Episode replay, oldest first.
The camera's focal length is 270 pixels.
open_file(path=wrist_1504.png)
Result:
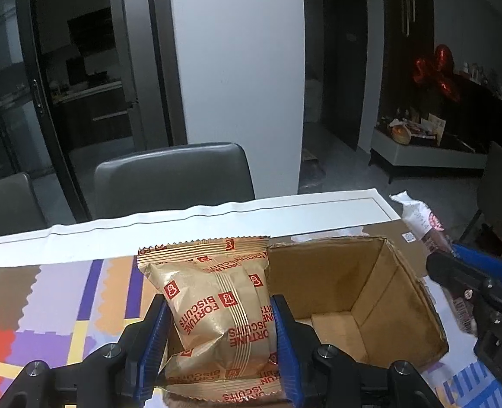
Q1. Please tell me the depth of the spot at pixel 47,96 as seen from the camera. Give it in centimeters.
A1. 103.0

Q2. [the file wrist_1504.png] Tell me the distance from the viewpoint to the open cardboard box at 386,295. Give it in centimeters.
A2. 26.6

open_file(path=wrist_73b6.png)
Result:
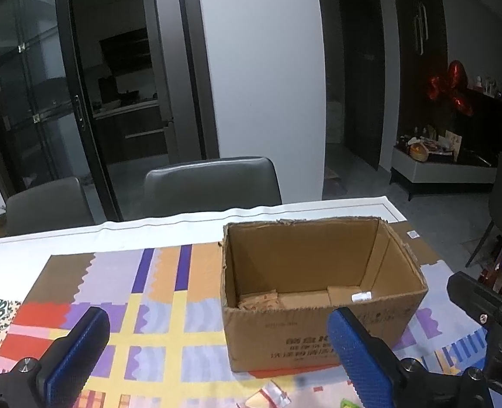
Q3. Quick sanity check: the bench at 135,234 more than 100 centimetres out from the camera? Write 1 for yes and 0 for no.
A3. 0

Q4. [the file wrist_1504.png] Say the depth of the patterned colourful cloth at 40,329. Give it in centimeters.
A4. 29.5

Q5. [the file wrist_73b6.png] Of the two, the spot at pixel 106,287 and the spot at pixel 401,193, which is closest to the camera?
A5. spot at pixel 106,287

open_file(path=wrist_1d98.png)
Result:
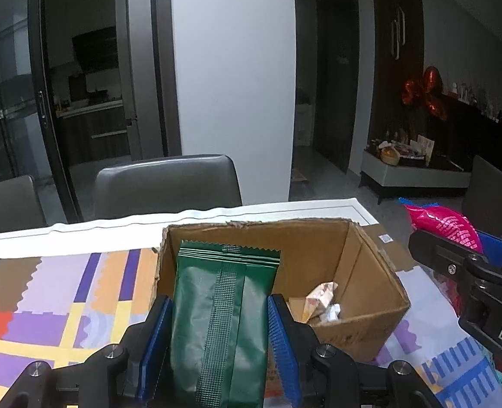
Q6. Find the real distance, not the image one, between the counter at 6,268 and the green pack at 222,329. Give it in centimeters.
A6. 61.9

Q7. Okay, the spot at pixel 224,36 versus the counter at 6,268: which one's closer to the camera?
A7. counter at 6,268

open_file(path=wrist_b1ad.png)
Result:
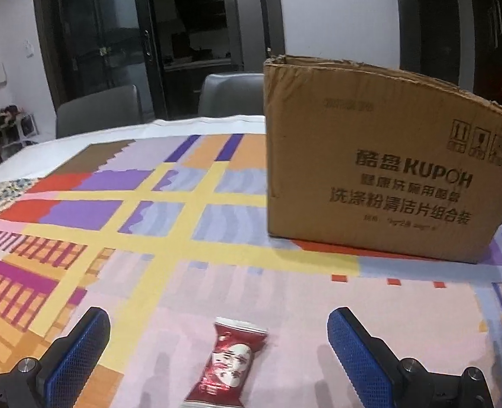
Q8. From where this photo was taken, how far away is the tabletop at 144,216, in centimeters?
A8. 28.4

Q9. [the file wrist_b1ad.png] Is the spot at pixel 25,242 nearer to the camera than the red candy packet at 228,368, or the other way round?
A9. red candy packet at 228,368

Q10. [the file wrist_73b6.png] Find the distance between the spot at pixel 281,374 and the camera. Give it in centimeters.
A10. 30.8

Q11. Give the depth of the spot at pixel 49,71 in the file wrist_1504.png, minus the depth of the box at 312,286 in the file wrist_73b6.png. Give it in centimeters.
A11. 203.5

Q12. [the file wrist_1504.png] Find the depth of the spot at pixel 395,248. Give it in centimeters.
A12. 25.6

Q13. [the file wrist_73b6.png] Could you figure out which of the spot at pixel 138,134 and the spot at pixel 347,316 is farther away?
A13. spot at pixel 138,134

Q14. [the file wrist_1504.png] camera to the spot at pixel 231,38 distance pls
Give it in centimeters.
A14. 102.6

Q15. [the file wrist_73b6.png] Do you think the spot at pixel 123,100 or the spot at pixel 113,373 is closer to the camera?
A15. spot at pixel 113,373

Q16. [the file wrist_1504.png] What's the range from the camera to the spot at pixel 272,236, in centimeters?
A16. 49.9

